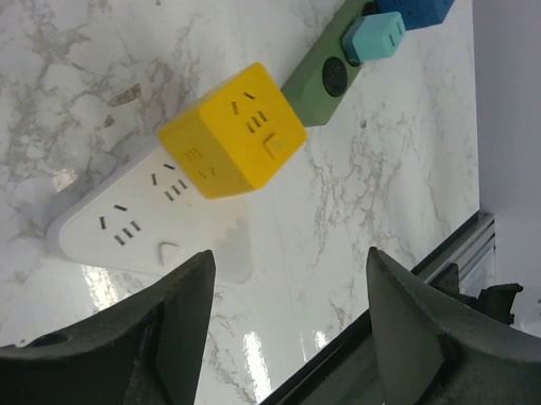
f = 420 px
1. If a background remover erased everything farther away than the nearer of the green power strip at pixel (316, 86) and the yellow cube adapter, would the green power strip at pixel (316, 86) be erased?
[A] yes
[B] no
[A]
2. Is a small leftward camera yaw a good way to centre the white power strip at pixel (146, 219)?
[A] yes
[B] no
[A]
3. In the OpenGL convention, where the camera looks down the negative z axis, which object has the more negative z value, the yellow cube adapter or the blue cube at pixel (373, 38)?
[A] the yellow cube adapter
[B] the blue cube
[B]
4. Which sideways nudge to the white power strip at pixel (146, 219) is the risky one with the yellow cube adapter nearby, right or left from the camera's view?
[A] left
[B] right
[B]
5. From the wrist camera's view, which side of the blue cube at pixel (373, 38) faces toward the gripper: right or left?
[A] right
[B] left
[B]
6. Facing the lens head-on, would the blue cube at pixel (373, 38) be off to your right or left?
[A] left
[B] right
[A]
